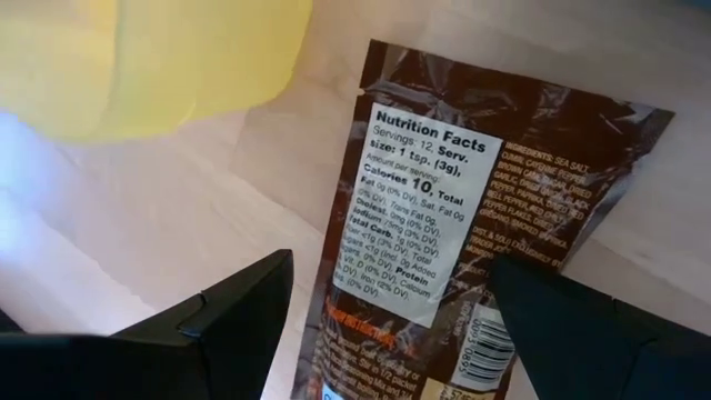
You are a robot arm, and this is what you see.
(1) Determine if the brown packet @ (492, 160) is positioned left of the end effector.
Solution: No.
